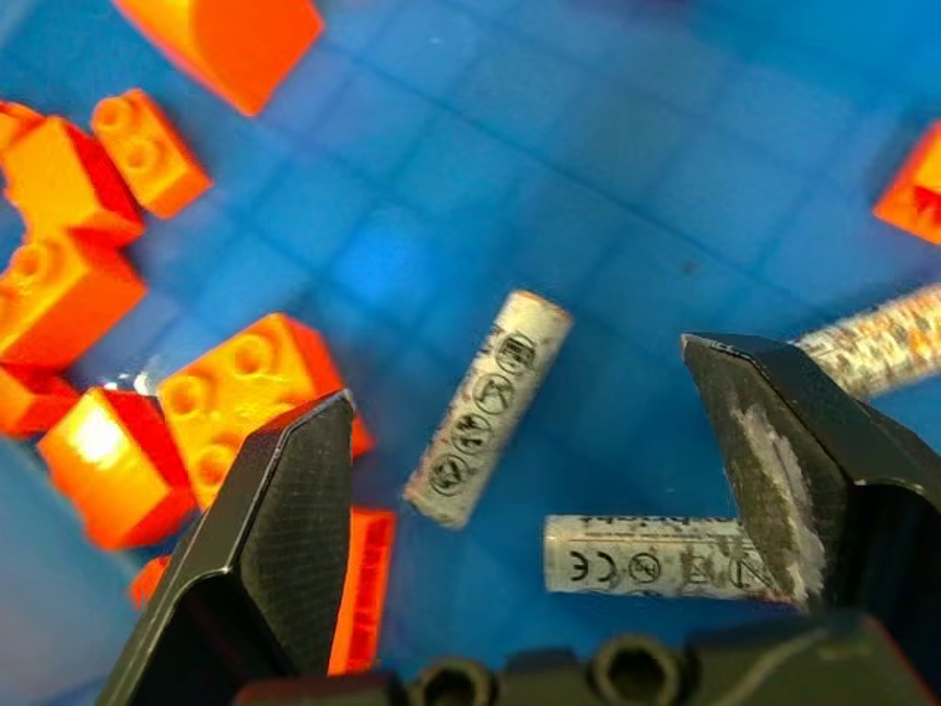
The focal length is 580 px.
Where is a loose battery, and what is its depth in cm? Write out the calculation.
Position in the image: (488, 406)
Endpoints: (429, 517), (545, 301)
Apparent size = sqrt((545 - 429)^2 + (517 - 301)^2) = 245 px
True size: about 5.0 cm
Depth = focal length * true size / apparent size = 580 * 5.0 / 245 = 11.8 cm
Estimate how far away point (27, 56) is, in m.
0.17
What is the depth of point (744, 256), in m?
0.12
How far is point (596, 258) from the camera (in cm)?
12.4
